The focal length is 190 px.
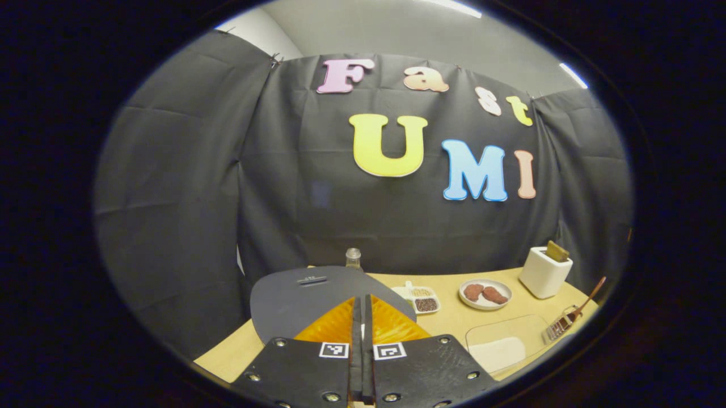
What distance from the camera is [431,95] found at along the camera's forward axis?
2.479 feet

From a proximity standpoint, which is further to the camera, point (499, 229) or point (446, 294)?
point (499, 229)

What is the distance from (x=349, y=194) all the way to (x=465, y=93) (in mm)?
955

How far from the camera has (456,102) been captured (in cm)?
74.2

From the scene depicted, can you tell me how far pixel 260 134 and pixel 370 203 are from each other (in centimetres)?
71.6

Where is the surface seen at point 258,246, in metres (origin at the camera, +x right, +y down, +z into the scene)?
(-0.549, 0.251, 0.825)

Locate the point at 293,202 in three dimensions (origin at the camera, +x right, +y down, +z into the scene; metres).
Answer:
(-0.321, -0.011, 0.805)

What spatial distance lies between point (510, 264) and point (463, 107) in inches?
41.12

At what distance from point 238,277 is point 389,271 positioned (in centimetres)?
80.9

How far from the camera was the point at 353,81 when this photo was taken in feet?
2.594

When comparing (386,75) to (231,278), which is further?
(386,75)

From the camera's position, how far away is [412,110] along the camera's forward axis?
30.16 inches

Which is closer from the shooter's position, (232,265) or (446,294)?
(446,294)

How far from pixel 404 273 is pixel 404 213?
32.5cm

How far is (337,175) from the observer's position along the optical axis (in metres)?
0.785

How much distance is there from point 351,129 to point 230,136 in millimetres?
629

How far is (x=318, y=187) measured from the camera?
0.793m

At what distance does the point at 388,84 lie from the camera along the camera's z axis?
0.781m

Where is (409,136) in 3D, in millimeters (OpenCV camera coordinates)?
(218, -355, 760)

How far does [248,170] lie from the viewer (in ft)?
2.639

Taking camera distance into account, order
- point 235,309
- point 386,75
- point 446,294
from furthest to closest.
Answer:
point 386,75
point 235,309
point 446,294

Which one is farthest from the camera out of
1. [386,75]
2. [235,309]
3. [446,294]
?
[386,75]

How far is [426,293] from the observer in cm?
55.6
